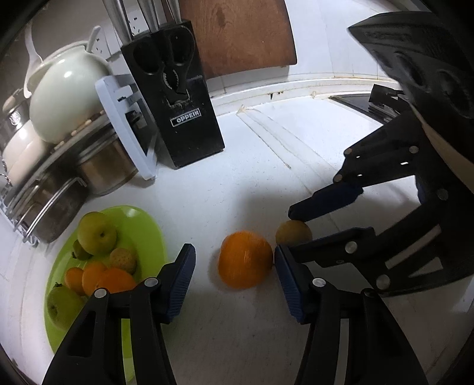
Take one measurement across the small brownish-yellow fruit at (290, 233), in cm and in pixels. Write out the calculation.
Physical span ≈ 2.8 cm
Opposite edges: (275, 233), (312, 233)
Span in pixels = 312 - 275 = 37 px
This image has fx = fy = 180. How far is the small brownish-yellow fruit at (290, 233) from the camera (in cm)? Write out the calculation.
Distance = focal length × physical span / span in pixels = 180 × 2.8 / 37 = 13.6 cm
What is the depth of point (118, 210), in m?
0.195
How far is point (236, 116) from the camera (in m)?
0.369
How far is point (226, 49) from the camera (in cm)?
28.1
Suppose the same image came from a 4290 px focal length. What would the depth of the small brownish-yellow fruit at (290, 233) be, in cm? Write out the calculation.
Distance = focal length × physical span / span in pixels = 4290 × 2.8 / 37 = 324.6 cm
